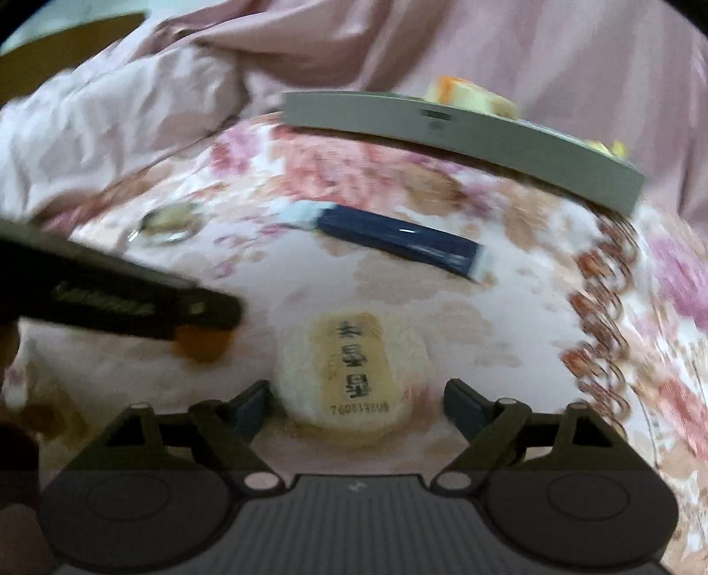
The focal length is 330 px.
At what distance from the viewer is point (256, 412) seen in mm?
113

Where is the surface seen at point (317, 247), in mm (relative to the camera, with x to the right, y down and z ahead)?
(-30, -44, 244)

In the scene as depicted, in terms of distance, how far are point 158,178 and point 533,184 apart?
442mm

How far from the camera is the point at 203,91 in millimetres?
368

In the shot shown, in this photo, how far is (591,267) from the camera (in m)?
0.200

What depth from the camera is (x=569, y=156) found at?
0.562ft

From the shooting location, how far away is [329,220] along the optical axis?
0.253 metres

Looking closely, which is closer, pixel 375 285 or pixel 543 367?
pixel 543 367

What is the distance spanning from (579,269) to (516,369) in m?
0.111

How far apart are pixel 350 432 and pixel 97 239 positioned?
0.966 ft

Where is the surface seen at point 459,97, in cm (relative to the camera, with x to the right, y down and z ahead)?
(8.0, -16.6, 21.2)

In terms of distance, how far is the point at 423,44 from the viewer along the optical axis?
438mm

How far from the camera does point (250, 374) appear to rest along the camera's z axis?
16.0 centimetres

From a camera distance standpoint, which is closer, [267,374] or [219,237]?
[267,374]

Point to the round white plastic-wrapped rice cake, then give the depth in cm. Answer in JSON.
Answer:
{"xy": [351, 376], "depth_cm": 14.0}

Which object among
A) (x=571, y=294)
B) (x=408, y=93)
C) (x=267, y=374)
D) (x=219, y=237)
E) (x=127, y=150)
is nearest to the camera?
(x=267, y=374)

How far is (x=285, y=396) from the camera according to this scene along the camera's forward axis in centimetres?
13.6

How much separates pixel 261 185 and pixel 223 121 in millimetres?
237
